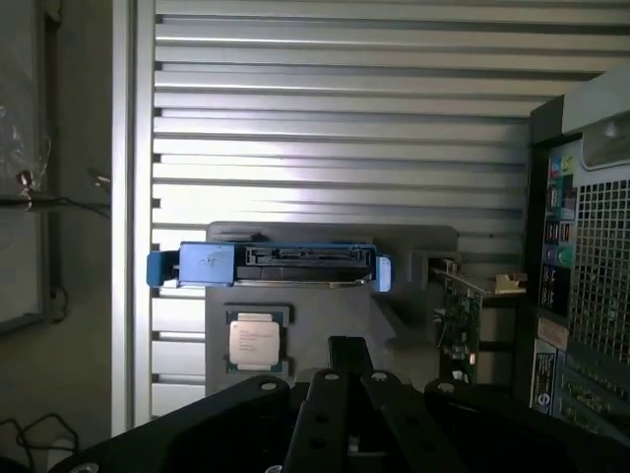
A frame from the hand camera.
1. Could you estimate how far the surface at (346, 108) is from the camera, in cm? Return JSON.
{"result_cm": 33.6}
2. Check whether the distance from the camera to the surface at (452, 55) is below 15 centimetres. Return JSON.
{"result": false}
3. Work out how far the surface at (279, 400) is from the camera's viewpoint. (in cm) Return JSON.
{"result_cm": 10.0}
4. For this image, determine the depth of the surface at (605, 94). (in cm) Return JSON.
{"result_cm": 23.6}
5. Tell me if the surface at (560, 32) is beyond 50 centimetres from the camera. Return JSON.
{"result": false}
